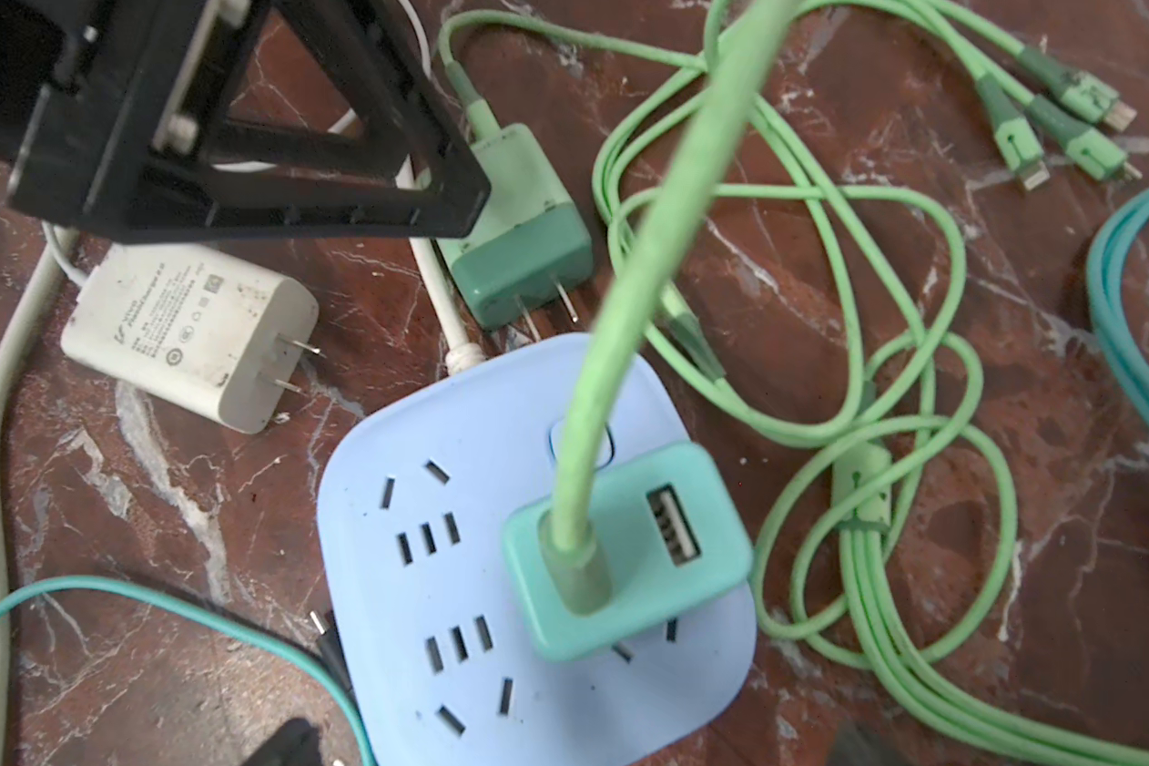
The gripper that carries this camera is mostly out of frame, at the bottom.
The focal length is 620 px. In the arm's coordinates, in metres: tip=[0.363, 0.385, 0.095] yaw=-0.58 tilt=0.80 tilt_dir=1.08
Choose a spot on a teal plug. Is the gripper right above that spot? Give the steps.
Teal plug: pixel (623, 555)
Where the gripper would land: (581, 701)
Offset right in the picture ≈ 0.010 m
Offset up in the picture ≈ 0.027 m
Picture right, in the arm's axes = (cos(yaw), sin(yaw)) = (cos(-0.58), sin(-0.58)) = (0.836, -0.548)
Picture up, in the arm's axes = (-sin(yaw), cos(yaw)) = (0.548, 0.836)
Move = offset right × picture right + offset up × picture up = 0.010 × (0.836, -0.548) + 0.027 × (0.548, 0.836) = (0.023, 0.017) m
Goal = tip + move = (0.363, 0.385) + (0.023, 0.017) = (0.386, 0.402) m
Distance to move = √(0.023² + 0.017²) = 0.029 m
Lined up (within 0.02 m)? 0.029 ≥ 0.02, so no
